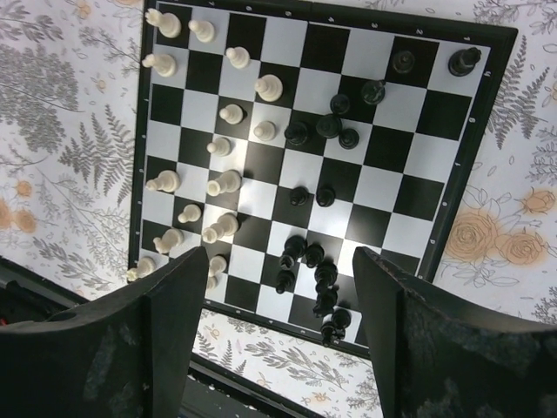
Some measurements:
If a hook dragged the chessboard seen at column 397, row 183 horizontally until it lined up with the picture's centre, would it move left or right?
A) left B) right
A
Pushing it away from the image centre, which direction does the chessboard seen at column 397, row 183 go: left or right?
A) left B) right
B
